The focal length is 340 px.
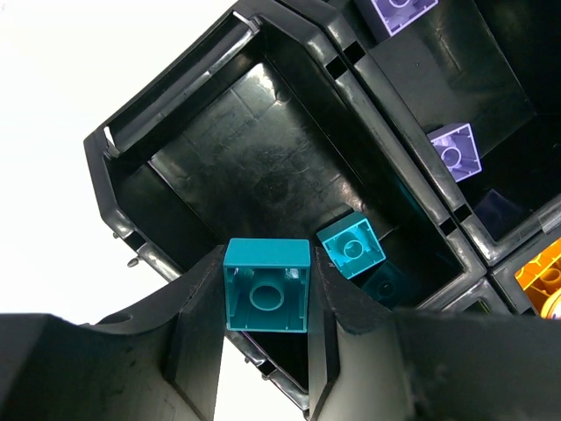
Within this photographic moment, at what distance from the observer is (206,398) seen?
0.327ft

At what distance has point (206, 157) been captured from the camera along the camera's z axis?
0.701 ft

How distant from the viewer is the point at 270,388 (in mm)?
260

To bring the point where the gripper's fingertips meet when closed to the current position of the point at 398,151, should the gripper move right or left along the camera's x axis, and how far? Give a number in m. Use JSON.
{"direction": "right", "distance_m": 0.058}

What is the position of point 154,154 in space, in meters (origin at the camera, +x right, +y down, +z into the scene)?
(-0.075, -0.037, 0.209)

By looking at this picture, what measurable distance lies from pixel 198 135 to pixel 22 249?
0.446 ft

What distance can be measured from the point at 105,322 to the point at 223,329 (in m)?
0.064

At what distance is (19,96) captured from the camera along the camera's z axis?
0.198m

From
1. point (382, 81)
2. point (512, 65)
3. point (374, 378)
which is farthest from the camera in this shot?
point (512, 65)

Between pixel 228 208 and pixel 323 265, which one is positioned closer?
pixel 323 265

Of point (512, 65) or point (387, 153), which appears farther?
point (512, 65)

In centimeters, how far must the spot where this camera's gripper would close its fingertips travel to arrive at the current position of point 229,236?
8.2

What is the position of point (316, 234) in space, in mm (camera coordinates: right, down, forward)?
(26, 13, 232)

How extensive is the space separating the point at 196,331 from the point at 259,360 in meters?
0.090

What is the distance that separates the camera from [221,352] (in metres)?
0.124

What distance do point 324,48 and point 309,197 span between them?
0.351ft

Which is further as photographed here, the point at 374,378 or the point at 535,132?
the point at 535,132

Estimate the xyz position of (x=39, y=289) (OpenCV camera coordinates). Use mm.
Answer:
(-158, 49, 225)

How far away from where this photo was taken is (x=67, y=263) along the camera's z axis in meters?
0.223

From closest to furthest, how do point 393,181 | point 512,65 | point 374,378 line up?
point 374,378 → point 393,181 → point 512,65

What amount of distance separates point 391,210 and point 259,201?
0.083m

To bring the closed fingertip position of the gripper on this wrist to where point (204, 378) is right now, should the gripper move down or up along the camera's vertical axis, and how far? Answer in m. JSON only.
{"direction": "down", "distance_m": 0.030}

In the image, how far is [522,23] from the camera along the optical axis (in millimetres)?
195

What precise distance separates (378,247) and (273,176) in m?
0.080

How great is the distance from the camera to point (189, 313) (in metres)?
0.080

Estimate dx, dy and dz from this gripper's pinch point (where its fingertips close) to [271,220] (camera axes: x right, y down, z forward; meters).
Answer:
(0.002, -0.014, 0.078)

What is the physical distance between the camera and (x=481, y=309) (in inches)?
6.81
